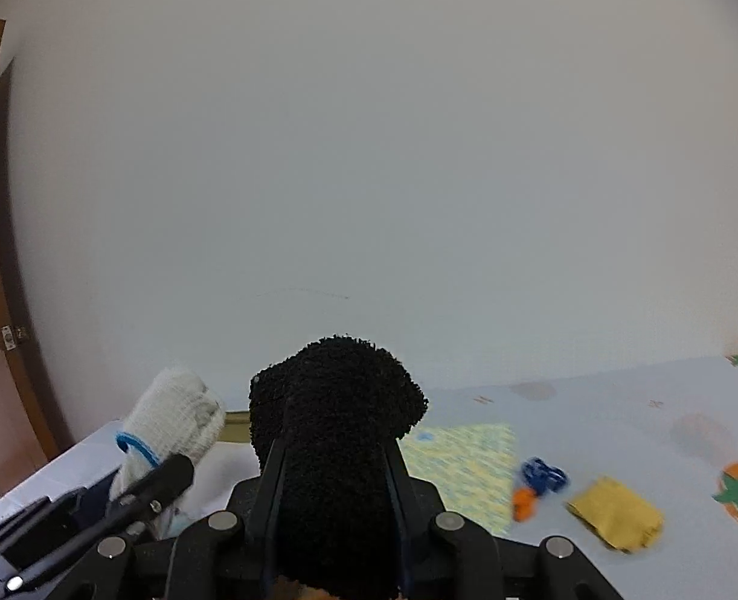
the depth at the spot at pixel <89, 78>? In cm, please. About 40.8 cm from the camera.
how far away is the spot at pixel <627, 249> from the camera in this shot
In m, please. It's 0.378 m away.
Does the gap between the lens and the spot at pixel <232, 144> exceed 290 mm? yes
